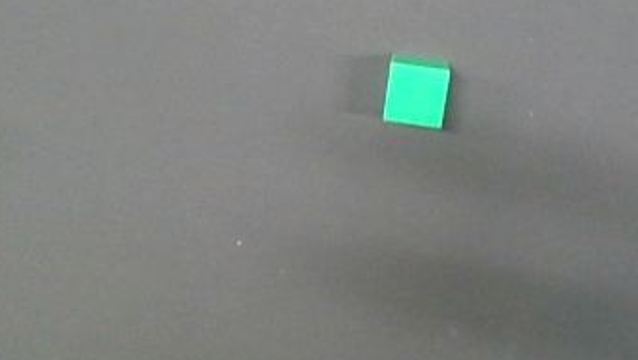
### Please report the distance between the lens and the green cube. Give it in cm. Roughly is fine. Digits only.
43

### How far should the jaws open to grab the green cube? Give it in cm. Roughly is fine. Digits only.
4

